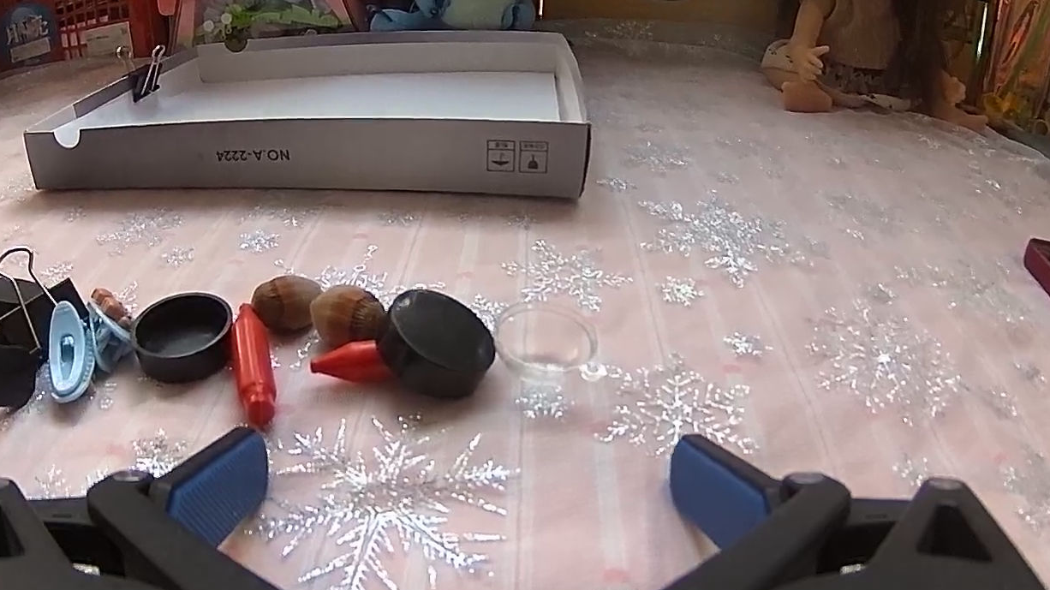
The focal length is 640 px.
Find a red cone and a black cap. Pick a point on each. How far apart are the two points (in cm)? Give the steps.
Red cone: at (349, 360), depth ~ 17.5 cm
Black cap: at (181, 334), depth ~ 19.0 cm
Difference in the image plane ~ 6.0 cm
Depth difference = 19.0 - 17.5 = 1.5 cm
Straight-line distance = sqrt(difference in the image plane**2 + depth difference**2) = sqrt(6.0**2 + 1.5**2) = 6.2 cm
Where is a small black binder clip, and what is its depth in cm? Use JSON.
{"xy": [147, 76], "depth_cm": 39.7}
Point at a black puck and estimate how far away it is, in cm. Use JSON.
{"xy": [438, 344], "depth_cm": 17.2}
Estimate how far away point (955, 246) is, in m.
0.26
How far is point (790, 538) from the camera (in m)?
0.07
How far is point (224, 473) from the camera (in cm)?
10.8
